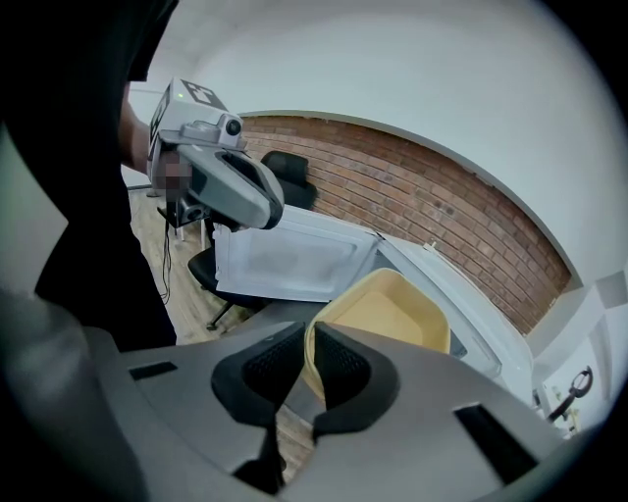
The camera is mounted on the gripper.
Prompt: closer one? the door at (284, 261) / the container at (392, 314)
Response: The container.

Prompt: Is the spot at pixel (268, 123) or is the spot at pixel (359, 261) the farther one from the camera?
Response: The spot at pixel (268, 123).

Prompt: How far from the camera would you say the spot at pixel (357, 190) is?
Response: Approximately 79.5 centimeters.

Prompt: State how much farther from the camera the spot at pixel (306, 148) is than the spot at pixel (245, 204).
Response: Approximately 77.5 centimeters.

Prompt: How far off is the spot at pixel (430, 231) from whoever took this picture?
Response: Approximately 65.3 centimeters.

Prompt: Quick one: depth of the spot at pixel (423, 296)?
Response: Approximately 15.5 centimeters.

